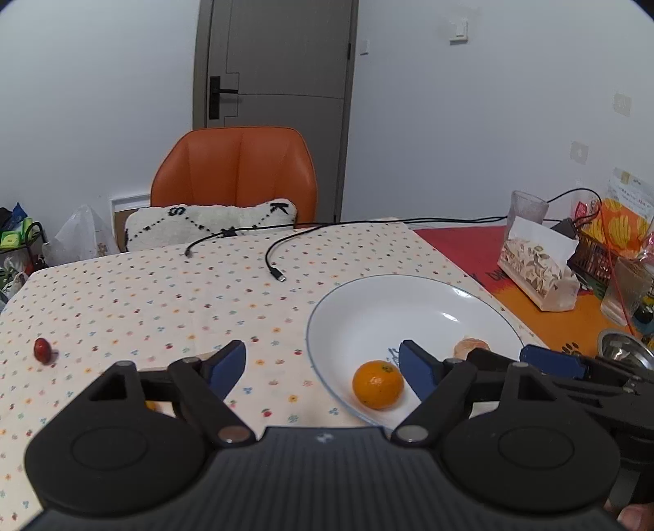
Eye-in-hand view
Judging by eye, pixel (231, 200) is 82.7 centimetres from the camera.
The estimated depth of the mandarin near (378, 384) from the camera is 20.6 centimetres.
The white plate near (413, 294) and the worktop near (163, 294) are 29.4 centimetres apart.
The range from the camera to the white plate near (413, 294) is 32.6 centimetres.
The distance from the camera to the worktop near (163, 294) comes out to 33.5 centimetres.
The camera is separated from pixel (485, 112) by 79.8 centimetres.
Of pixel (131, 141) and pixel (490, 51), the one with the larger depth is pixel (131, 141).
